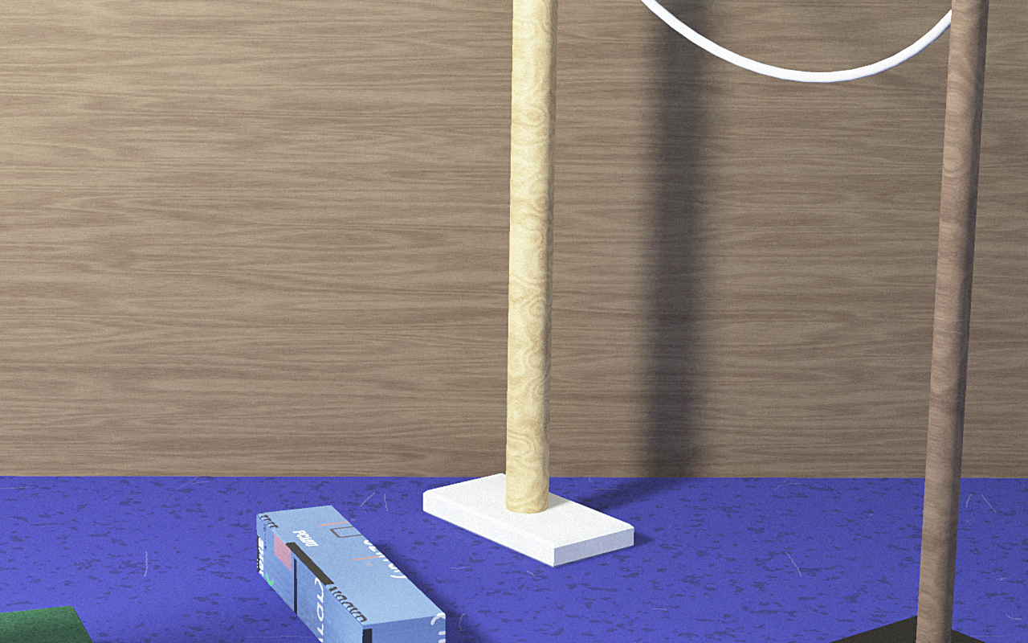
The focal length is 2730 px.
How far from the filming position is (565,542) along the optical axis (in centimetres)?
159.7

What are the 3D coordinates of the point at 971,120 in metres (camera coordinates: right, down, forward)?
(0.222, -0.098, 1.326)

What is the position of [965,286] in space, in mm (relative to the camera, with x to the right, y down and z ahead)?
(223, -17, 1348)

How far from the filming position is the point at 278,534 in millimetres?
1537

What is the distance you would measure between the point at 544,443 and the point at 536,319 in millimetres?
78

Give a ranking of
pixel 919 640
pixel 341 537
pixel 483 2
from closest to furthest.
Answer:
1. pixel 919 640
2. pixel 341 537
3. pixel 483 2

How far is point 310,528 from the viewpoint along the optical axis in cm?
154.8

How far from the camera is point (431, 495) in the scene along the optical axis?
5.509ft

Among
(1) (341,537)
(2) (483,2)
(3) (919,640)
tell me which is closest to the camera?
(3) (919,640)

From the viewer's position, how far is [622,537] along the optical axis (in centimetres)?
162.3

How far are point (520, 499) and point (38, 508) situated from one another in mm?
301

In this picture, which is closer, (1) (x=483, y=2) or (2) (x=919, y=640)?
(2) (x=919, y=640)

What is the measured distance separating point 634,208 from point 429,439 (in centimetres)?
19.9

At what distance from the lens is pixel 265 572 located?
1565 mm

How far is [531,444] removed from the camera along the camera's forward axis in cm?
163.2

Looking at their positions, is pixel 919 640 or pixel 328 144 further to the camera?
pixel 328 144

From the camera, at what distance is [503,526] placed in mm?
1626

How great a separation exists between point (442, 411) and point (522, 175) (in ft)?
0.710

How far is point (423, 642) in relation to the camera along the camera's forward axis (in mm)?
1421

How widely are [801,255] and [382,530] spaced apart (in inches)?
12.60

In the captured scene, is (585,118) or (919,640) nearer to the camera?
(919,640)

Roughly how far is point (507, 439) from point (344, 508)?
0.405 ft

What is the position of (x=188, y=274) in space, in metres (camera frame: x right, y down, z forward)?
(-0.205, -0.030, 1.718)
